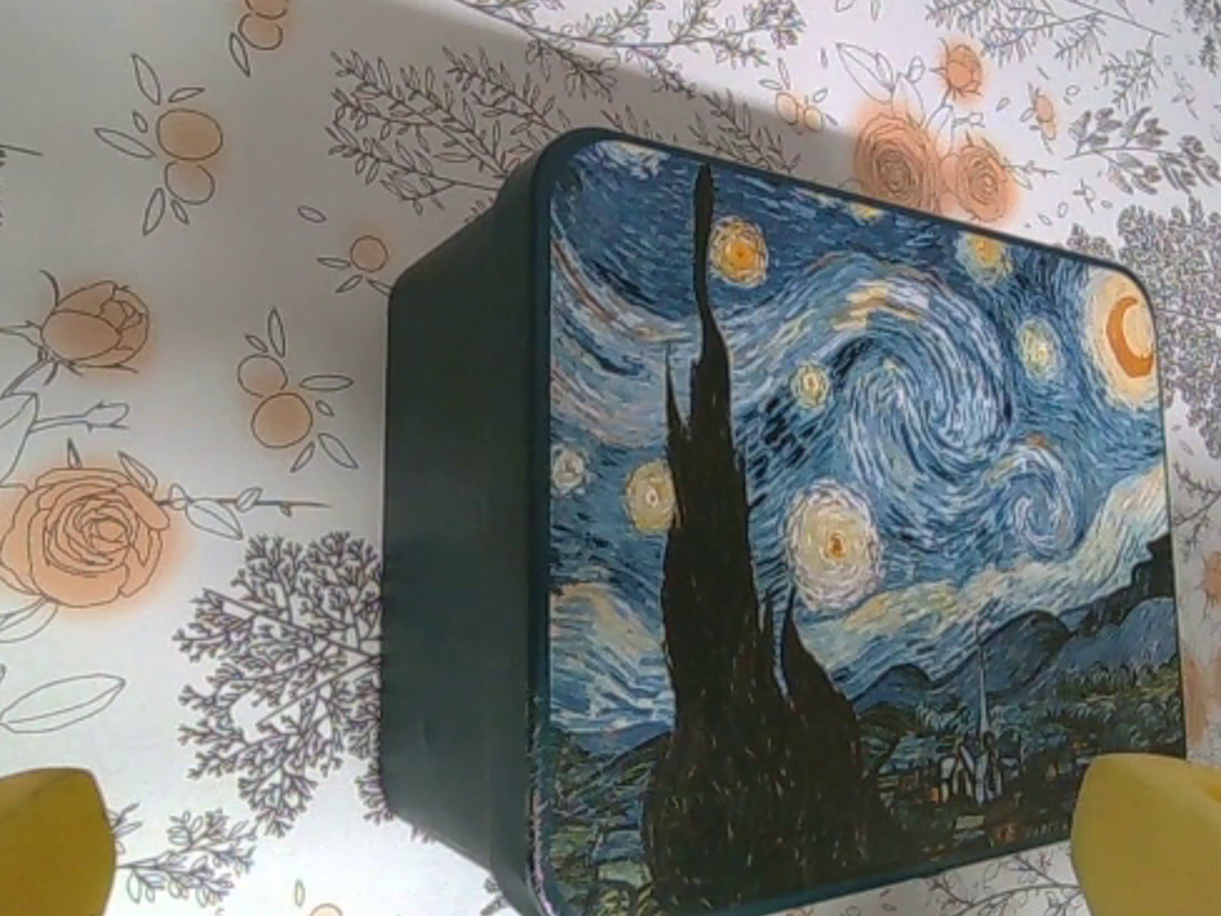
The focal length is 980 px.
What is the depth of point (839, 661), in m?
0.173
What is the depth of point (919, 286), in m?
0.194
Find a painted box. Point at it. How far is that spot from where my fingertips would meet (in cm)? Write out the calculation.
Where the fingertips would meet: pixel (592, 806), depth ≈ 9.4 cm
Painted box: pixel (779, 599), depth ≈ 16.8 cm
Ahead = object depth − fingertip depth = 16.8 − 9.4 = 7.4 cm
Right of the fingertips ≈ 3.3 cm
Down from the fingertips ≈ -0.9 cm
Total distance = √(ahead² + right² + down²) = √(7.4² + 3.3² + (-0.9)²) = 8.2 cm
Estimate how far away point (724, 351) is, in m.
0.167
